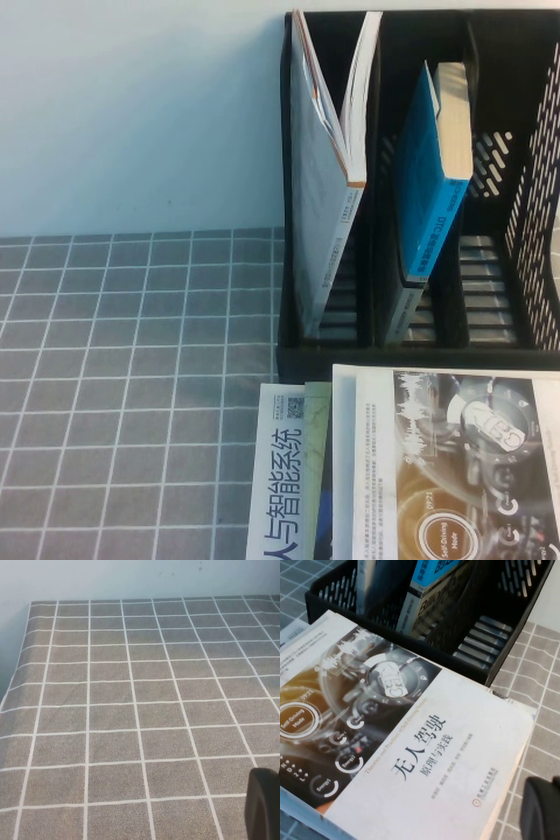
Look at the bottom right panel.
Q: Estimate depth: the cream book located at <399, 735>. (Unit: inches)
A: 11.9
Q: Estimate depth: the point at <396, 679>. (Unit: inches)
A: 13.5
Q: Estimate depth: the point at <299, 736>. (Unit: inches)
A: 11.3
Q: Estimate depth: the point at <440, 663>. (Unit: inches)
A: 15.7
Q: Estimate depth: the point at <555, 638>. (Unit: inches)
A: 23.8
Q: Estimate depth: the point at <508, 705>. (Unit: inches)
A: 13.5
